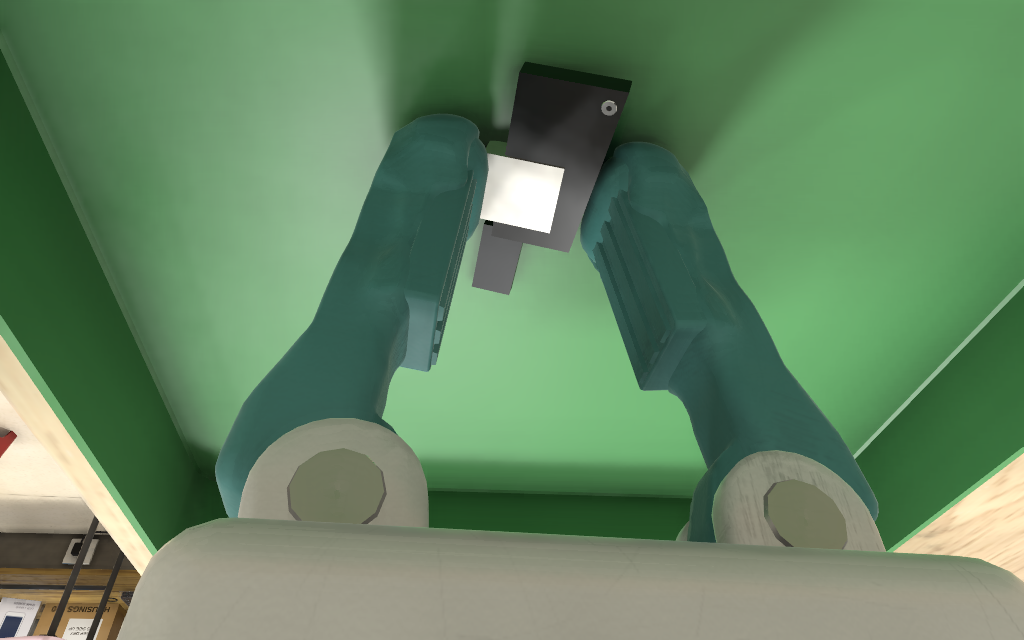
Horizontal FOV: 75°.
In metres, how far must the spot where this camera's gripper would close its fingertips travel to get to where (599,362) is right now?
0.058

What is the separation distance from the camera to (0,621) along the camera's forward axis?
2.221 meters

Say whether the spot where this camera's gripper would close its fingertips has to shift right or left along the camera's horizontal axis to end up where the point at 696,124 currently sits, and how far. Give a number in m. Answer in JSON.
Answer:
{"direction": "right", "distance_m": 0.028}

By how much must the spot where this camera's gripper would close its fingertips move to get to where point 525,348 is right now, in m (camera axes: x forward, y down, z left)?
(0.038, 0.031, 0.001)

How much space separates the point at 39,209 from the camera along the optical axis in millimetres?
113

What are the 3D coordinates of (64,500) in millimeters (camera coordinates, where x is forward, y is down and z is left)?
(2063, 560, 1387)

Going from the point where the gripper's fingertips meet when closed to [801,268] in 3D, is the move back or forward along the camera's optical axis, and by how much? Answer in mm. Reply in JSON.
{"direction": "forward", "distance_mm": 21}

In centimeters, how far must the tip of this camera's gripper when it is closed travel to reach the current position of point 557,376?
6.1

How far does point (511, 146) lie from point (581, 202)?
0.016 meters

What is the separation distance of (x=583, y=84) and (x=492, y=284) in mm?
49

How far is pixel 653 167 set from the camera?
10.8 centimetres

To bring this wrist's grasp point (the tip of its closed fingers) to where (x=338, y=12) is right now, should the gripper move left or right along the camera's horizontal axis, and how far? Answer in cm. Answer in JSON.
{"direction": "left", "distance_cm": 3.0}

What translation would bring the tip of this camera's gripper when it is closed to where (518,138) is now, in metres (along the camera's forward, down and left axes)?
(-0.010, -0.006, 0.003)

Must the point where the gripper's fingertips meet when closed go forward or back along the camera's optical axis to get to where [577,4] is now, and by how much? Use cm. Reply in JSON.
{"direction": "back", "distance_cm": 2.2}

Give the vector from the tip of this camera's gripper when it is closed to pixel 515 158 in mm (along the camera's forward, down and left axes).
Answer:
(-8, -3, 4)

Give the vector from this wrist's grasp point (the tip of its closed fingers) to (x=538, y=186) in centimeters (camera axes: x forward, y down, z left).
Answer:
(-0.5, 0.1, 0.0)

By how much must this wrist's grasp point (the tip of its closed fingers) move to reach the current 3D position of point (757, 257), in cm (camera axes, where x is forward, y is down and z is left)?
(1.8, 1.2, -4.7)

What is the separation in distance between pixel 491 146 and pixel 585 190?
0.70 inches

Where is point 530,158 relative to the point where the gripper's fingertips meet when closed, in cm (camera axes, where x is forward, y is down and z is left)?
(-0.8, -0.3, 0.1)

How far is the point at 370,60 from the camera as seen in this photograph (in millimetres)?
104
